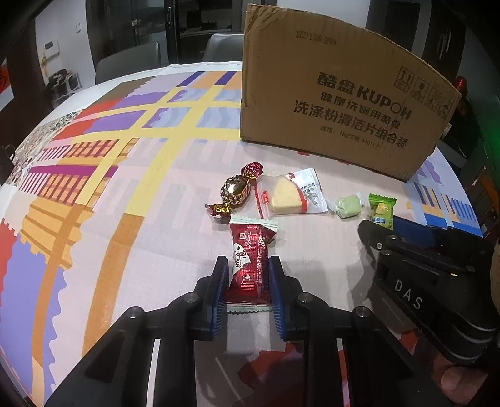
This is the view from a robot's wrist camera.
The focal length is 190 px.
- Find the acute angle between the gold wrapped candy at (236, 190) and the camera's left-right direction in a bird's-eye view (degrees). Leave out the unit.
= 59
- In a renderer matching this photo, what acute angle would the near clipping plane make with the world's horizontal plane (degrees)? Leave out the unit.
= 37
